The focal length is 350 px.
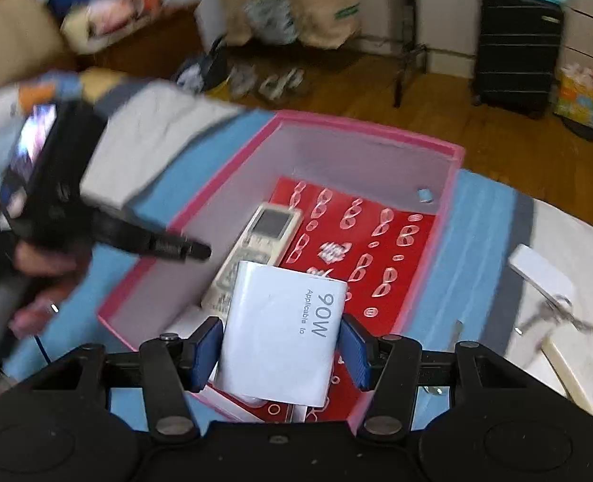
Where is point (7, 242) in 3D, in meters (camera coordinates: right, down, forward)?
(-0.159, 0.000, 0.148)

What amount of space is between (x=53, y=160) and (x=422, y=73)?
1665 mm

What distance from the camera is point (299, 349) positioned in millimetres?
123

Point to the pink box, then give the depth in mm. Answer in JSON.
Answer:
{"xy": [370, 160], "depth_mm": 361}

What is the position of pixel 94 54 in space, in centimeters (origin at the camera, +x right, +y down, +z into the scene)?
(-61.9, -58.5, 85.7)

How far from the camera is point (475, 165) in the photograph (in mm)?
1054

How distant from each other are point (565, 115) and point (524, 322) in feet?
4.758

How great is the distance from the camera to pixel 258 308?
0.412 ft

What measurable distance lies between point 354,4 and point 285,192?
1.346 metres

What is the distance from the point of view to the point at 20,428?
43 millimetres

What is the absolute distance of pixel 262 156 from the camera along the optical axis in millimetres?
377

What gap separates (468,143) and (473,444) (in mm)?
1289

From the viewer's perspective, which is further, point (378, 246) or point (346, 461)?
point (378, 246)

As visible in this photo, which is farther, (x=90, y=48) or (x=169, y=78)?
(x=169, y=78)

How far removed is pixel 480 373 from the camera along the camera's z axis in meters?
0.080

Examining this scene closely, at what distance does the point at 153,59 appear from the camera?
101.1cm

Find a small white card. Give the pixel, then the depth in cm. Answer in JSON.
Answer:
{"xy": [542, 271], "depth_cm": 31.6}

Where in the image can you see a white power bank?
(587,375)

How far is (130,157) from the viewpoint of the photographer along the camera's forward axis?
0.552 m

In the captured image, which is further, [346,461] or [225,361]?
[225,361]
